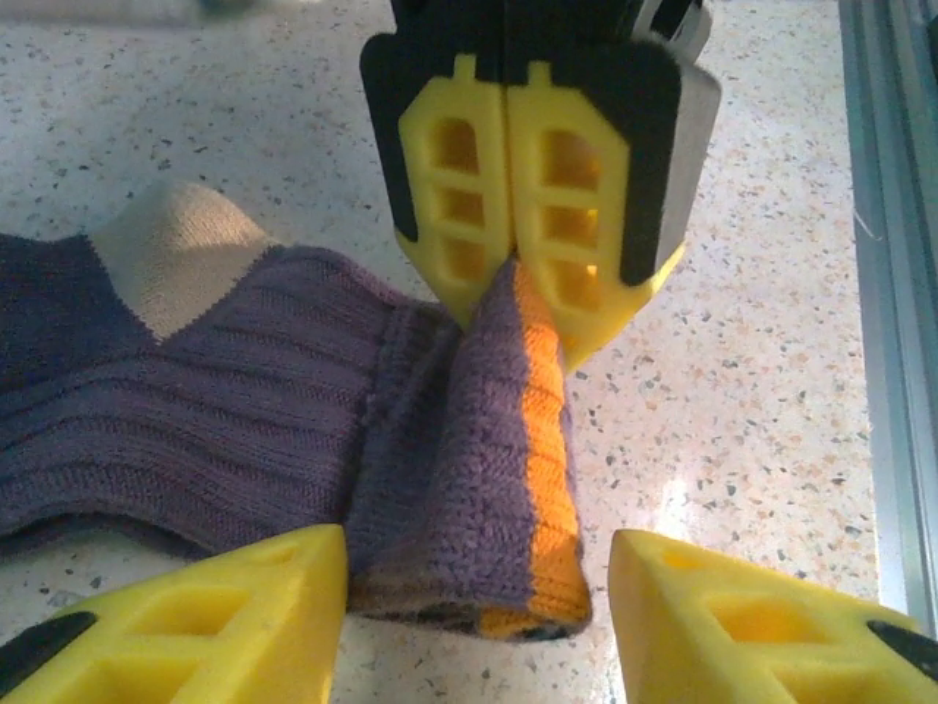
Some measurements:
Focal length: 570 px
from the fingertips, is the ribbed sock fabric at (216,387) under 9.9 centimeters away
yes
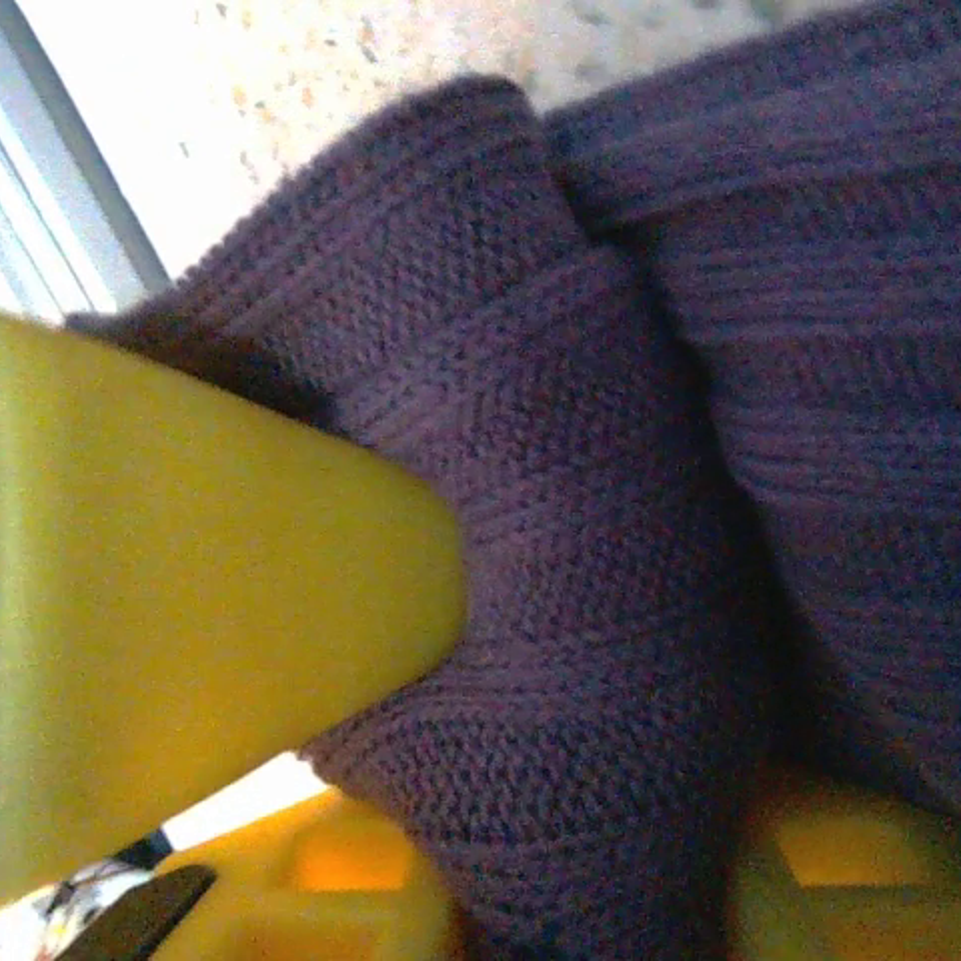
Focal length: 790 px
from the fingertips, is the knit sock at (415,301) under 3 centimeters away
no
